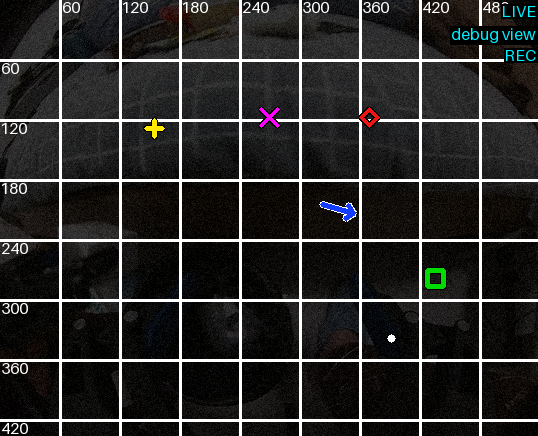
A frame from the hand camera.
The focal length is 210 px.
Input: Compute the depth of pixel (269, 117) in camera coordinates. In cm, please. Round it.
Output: 13cm
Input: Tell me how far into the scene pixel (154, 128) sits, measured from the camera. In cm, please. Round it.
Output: 12cm
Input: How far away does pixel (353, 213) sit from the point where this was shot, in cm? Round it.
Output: 24cm
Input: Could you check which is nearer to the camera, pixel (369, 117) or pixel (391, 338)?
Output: Pixel (391, 338)
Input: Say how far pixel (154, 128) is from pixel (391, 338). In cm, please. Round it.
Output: 18cm
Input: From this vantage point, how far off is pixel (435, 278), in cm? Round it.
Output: 52cm
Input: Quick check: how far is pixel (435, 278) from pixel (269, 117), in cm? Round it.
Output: 73cm
